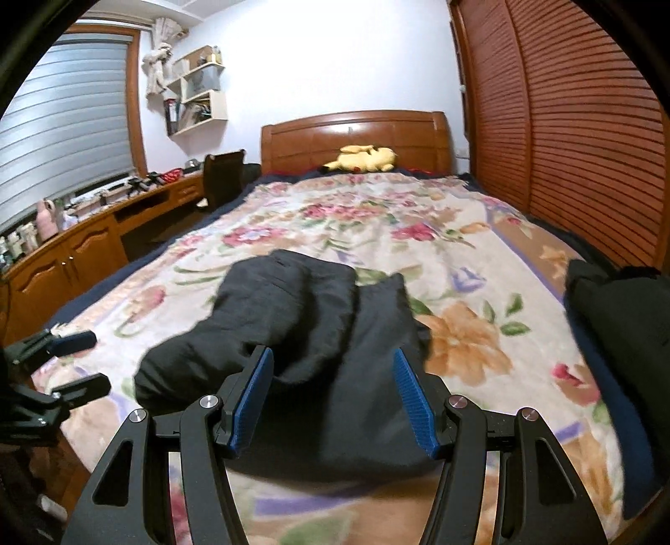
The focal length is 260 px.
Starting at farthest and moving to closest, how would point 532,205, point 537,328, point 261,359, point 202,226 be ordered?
1. point 202,226
2. point 532,205
3. point 537,328
4. point 261,359

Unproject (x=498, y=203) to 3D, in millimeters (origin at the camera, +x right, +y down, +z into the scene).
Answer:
(529, -266, 676)

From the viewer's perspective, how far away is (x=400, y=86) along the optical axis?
56.45 inches

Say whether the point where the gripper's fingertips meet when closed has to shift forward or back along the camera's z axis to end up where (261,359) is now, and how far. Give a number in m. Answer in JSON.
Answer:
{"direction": "back", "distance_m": 0.025}

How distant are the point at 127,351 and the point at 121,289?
0.359 m

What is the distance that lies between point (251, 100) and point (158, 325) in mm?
2016

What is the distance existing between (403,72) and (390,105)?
0.312 m

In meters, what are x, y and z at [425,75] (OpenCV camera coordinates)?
(0.685, -1.549, 1.348)

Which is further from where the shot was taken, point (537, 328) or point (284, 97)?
point (284, 97)

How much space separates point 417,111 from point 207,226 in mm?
1604

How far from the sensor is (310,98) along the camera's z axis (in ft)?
5.199

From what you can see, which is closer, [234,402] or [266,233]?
[234,402]

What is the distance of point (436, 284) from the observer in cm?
43.2

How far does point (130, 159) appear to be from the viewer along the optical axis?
53.09 inches

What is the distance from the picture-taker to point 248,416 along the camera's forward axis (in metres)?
0.075

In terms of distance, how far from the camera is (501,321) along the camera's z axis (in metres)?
0.327

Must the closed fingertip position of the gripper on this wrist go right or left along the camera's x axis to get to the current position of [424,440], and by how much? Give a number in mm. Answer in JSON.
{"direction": "right", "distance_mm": 28}

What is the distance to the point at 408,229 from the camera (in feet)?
2.218

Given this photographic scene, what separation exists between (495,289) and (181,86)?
2.476m

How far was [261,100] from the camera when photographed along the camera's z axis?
64.08 inches

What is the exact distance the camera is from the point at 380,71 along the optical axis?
1.398 meters

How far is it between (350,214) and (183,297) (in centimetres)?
60.8

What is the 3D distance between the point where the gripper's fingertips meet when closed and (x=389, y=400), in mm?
92

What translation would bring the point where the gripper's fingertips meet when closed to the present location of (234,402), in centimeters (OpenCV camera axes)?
(-3.3, 0.1, -5.5)

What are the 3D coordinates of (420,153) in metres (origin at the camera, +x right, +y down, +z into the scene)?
(0.623, -0.941, 1.591)

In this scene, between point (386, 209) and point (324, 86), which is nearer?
point (386, 209)

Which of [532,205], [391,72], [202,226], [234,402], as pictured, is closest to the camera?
[234,402]
